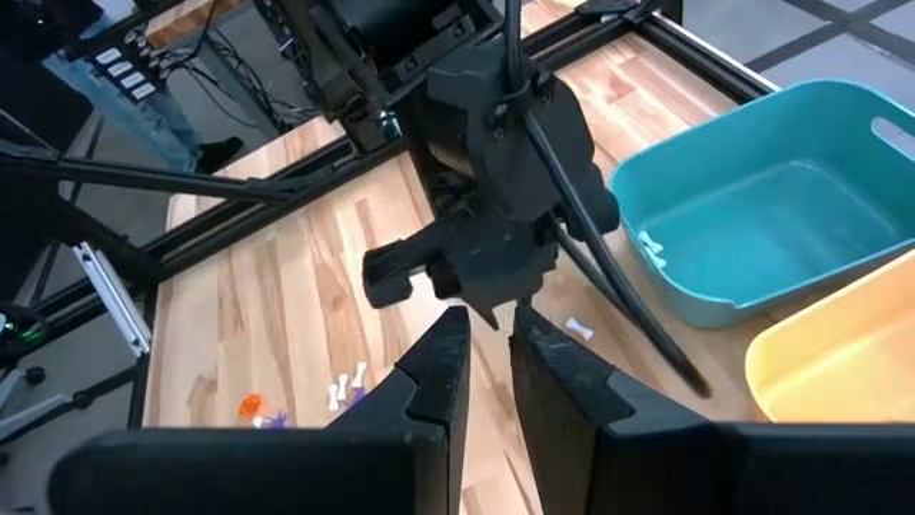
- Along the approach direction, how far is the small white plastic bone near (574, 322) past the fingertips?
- about 0.257 meters
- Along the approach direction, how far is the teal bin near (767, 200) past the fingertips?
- about 0.294 meters
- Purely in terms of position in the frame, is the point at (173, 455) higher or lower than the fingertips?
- lower
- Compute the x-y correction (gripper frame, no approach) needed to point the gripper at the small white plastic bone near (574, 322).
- right: 0.092 meters; down: 0.139 meters
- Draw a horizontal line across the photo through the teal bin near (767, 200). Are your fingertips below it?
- yes
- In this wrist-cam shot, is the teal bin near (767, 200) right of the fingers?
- yes
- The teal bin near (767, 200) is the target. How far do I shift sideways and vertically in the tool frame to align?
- right: 0.261 meters; down: 0.041 meters
